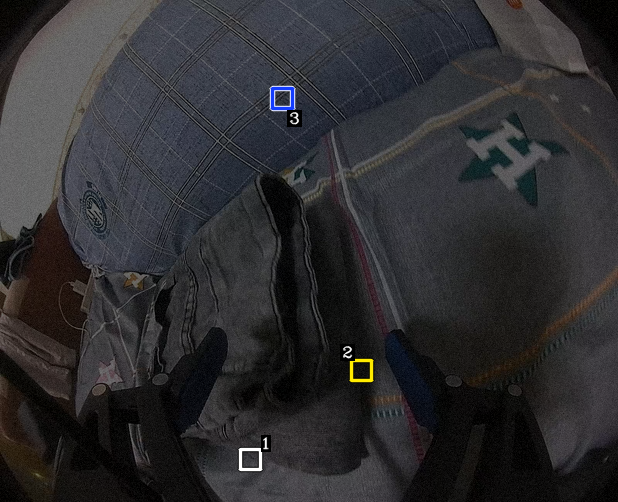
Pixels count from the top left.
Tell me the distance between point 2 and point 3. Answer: 0.366 metres
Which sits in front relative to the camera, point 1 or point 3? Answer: point 1
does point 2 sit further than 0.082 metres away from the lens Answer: yep
